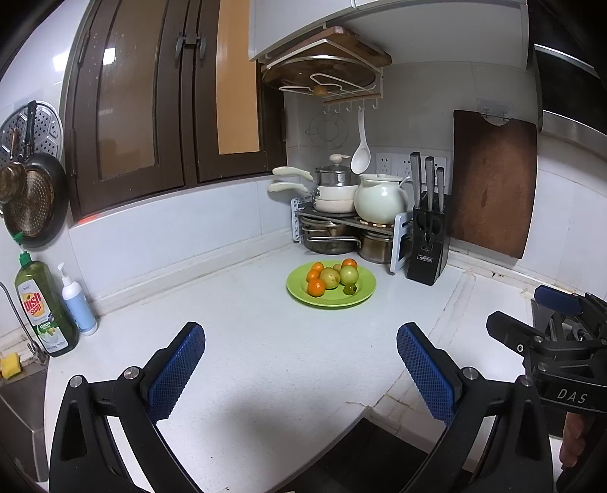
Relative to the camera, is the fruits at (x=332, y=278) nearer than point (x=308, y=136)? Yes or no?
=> Yes.
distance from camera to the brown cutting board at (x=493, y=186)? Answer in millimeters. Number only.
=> 456
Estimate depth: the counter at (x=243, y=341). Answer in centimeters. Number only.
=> 40.7
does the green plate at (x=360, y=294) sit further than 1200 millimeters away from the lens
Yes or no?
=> No.
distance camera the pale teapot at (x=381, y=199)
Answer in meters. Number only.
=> 0.566
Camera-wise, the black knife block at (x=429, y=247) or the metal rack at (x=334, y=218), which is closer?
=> black knife block
